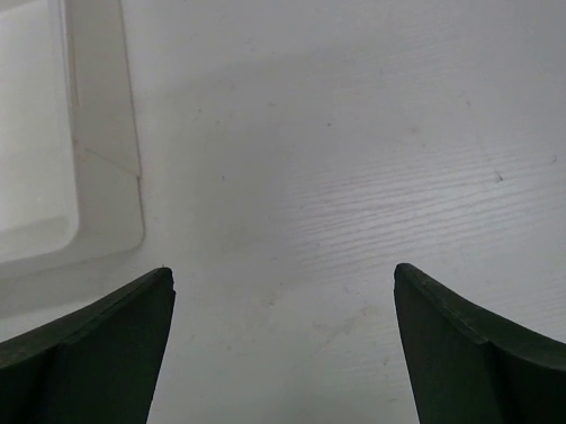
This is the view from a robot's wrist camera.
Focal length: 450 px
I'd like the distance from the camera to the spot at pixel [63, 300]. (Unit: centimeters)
About 33.6 centimeters.
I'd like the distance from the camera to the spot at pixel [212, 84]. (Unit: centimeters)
About 34.7 centimeters.
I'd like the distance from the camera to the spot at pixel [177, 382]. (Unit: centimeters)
About 30.6 centimeters.
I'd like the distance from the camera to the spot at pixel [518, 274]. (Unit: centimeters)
About 27.7 centimeters.
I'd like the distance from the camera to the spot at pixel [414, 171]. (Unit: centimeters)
About 30.3 centimeters.
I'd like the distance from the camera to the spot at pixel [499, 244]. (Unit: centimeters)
About 28.3 centimeters.
